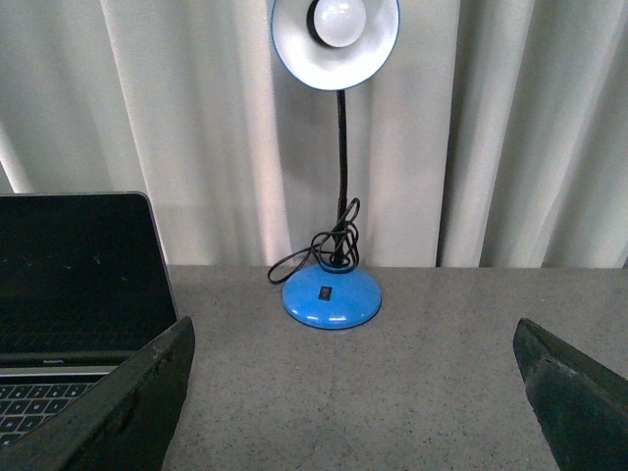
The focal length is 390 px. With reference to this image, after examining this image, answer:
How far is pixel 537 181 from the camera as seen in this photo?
0.561 metres

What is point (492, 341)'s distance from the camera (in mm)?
479

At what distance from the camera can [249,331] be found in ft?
1.628

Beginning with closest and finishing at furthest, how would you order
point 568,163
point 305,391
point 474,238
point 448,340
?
point 305,391 → point 448,340 → point 568,163 → point 474,238

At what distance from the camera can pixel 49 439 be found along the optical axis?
61 mm

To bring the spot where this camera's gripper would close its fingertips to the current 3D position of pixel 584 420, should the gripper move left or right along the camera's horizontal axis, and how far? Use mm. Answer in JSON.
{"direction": "right", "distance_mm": 46}

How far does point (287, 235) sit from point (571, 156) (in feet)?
1.338

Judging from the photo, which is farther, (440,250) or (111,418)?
(440,250)

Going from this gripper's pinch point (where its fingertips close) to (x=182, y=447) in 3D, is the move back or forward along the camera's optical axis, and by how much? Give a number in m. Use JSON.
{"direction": "forward", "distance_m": 0.258}

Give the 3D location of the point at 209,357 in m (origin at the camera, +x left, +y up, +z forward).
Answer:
(0.123, -0.138, 0.456)

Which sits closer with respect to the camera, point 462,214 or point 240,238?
point 462,214

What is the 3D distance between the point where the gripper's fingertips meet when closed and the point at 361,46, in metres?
0.338

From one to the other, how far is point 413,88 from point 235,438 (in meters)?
0.442

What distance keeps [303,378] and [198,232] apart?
29.1cm

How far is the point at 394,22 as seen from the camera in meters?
0.343

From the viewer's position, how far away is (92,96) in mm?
540

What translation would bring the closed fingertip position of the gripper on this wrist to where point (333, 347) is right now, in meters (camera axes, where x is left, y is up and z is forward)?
(-0.014, -0.107, 0.370)

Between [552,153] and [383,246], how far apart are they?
0.880ft

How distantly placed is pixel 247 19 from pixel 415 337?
17.11 inches

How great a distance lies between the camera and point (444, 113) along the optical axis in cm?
49.9

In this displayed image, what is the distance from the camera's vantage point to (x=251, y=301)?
548 millimetres

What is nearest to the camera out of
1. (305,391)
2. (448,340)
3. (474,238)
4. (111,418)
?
(111,418)

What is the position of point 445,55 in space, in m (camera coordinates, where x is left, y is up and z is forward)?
(-0.157, 0.221, 0.463)

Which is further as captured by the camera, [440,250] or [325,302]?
[440,250]

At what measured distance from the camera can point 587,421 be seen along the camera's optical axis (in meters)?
0.076

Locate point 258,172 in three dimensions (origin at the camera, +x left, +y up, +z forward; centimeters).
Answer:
(7.9, 9.6, 55.5)

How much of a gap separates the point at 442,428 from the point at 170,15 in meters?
0.549
